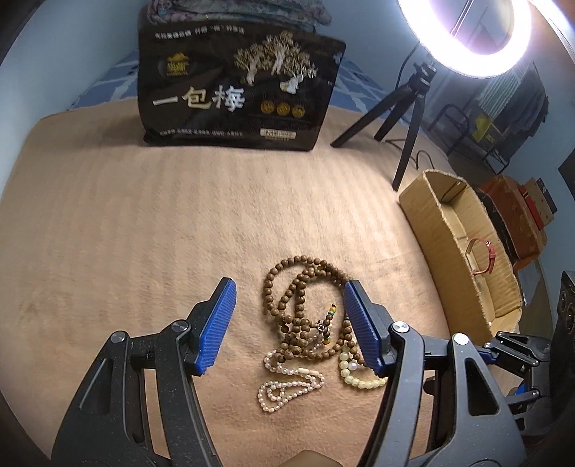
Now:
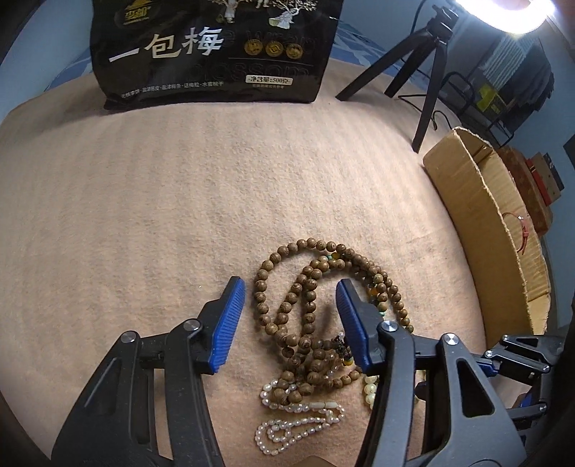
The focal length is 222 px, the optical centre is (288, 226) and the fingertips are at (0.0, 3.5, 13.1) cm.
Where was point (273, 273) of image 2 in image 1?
[277, 276]
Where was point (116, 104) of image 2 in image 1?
[154, 138]
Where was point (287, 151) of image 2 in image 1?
[289, 192]
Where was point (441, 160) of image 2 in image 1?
[412, 197]
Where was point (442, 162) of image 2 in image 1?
[413, 199]
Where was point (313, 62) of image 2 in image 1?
[312, 119]
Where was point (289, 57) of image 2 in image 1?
[294, 116]
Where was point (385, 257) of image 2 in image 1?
[358, 271]
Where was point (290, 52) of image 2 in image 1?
[295, 112]
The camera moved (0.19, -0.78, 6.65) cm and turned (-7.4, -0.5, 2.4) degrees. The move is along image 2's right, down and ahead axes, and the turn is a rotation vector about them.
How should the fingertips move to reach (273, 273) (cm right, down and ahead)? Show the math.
In image 1: (277, 276)
Lens distortion: small
Without the rotation = (277, 276) rotated by (7.4, 0.5, -2.4) degrees = (281, 247)
Disparity in y = 247 − 273 = -26 px
Pixels from centre = 247 − 226 = 21 px
Depth = (focal length × move down − pixels from centre × move ahead) ÷ disparity = (222 × (-0.78) − 21 × 6.65) ÷ (-26) = (-173.16 − 139.65) ÷ (-26) = -312.81 ÷ (-26) = 12.0 cm
Right of the camera = (x − centre x) × depth ÷ focal length = (273 − 288) × 12.0 ÷ 222 = -0.8 cm
Down from the camera = (y − centre y) × depth ÷ focal length = (273 − 226) × 12.0 ÷ 222 = 2.5 cm
Offset = (right, down, depth) − fingertips = (-0.8, 2.5, 12.0) − (0.0, 3.5, 13.1) = (-0.8, -1.0, -1.1) cm
Between the fingers? maybe
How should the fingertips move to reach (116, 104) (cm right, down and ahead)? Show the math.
In image 1: (154, 138)
Lens distortion: too large to triangulate
Depth by eye ≈ 14.8 cm
Right of the camera ≈ -17.5 cm
Down from the camera ≈ -12.4 cm
Offset = (right, down, depth) − fingertips = (-17.5, -12.4, 14.8) − (0.0, 3.5, 13.1) = (-17.5, -15.9, 1.7) cm
Between the fingers? no
